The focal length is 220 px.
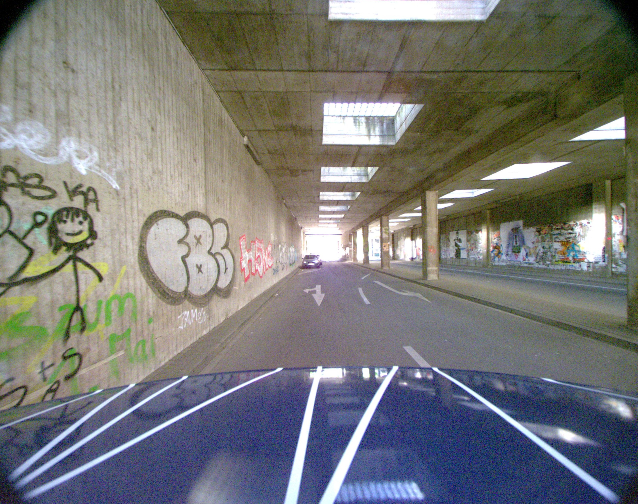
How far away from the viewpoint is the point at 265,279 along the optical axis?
352 inches

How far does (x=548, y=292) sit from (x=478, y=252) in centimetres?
1170

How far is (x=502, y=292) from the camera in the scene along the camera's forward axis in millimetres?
8214

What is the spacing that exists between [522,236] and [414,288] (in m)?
10.8

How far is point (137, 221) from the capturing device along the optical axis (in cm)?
267

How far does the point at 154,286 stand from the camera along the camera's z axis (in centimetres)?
292

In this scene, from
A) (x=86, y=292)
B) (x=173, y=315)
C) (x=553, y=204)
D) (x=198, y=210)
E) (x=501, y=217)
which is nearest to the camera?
(x=86, y=292)

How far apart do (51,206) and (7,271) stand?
56 centimetres

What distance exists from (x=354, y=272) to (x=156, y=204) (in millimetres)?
14873

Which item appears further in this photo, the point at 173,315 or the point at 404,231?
the point at 404,231

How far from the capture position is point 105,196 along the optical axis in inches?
89.9

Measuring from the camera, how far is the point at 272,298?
813cm

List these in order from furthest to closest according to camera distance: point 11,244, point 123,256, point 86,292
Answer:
point 123,256 > point 86,292 > point 11,244

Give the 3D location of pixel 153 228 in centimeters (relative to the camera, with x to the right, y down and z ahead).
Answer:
(-220, -35, 295)

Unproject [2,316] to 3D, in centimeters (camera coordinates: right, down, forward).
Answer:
(-215, 42, 152)

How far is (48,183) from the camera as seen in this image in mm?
1786

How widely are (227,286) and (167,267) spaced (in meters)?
2.11

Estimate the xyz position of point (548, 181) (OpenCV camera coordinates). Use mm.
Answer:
(11308, -3627, 11127)

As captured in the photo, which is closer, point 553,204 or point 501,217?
point 553,204

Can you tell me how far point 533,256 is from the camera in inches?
547

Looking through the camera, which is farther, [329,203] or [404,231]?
[404,231]

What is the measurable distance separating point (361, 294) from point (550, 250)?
12466mm

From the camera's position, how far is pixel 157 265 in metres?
2.99
